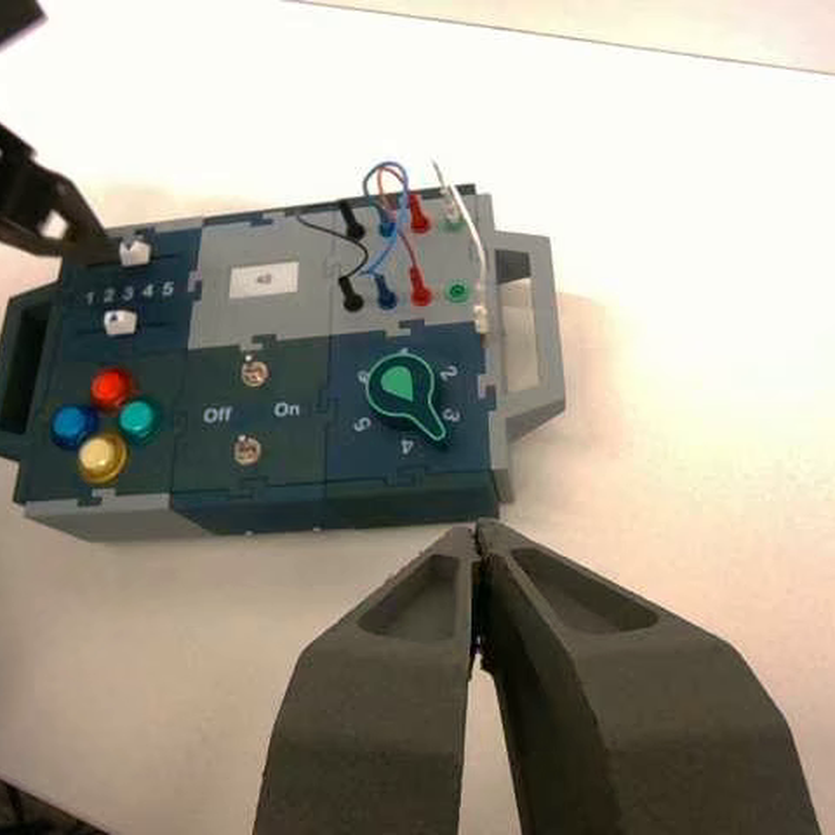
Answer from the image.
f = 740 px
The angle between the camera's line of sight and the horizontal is 67 degrees.
